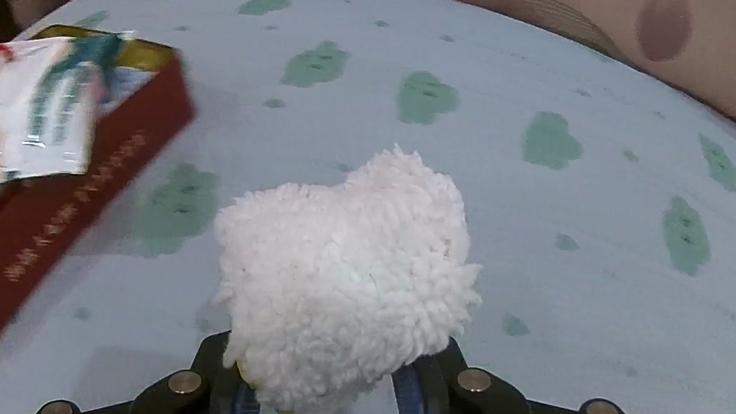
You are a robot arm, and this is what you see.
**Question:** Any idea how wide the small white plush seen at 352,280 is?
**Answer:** 2.0 in

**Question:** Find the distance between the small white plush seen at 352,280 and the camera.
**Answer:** 3.2 in

